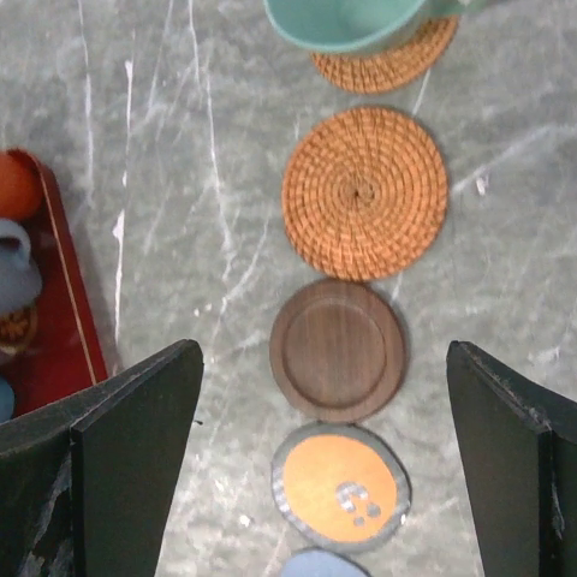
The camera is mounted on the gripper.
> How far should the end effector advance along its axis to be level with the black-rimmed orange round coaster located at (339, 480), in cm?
3.6 centimetres
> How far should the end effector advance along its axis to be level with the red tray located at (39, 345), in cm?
14.6 centimetres
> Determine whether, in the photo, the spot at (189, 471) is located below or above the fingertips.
Below
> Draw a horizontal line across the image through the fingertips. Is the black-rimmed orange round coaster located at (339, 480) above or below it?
Below
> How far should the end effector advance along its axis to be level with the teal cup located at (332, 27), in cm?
23.3 centimetres
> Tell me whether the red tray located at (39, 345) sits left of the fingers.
Yes
